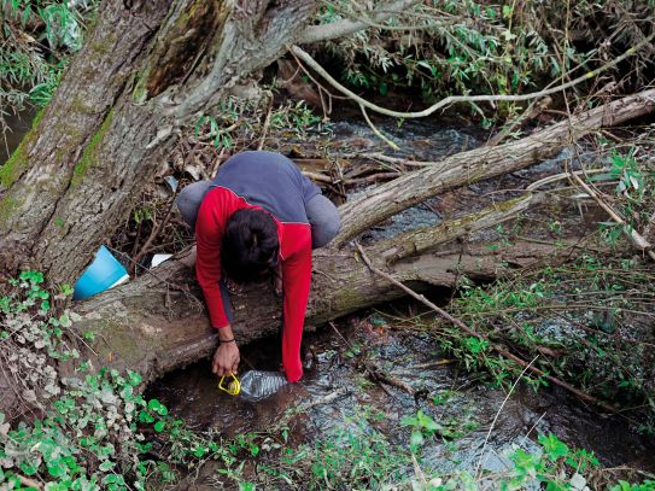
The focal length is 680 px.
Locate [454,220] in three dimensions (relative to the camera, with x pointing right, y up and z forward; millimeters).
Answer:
(750, 150, 4035)

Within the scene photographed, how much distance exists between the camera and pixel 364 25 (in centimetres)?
257

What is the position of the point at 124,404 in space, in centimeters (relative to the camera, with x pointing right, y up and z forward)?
(-81, -64, 271)

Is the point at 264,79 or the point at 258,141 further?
the point at 264,79

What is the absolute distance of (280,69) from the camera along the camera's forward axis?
240 inches

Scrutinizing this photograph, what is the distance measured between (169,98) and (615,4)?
183 inches

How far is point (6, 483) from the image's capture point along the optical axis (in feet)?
7.07

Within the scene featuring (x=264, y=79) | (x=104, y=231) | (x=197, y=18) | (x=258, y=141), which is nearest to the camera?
(x=197, y=18)

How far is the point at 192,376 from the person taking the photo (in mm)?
3398

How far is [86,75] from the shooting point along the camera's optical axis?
245 cm

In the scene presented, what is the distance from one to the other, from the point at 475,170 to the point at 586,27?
9.88 ft

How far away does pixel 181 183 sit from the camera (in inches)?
168

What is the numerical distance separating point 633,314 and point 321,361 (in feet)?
5.17

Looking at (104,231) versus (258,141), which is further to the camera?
(258,141)

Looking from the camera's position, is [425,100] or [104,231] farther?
[425,100]

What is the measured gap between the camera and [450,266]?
3.93 meters

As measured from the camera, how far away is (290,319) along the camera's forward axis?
3095 millimetres

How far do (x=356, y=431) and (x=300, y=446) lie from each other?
35 centimetres

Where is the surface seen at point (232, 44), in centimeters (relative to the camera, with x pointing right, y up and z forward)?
(-31, 66, 221)

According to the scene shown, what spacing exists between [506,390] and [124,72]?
2389 millimetres

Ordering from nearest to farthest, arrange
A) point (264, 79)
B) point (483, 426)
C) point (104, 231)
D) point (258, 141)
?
point (104, 231)
point (483, 426)
point (258, 141)
point (264, 79)

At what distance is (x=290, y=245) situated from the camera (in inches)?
112

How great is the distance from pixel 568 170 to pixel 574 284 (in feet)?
2.08
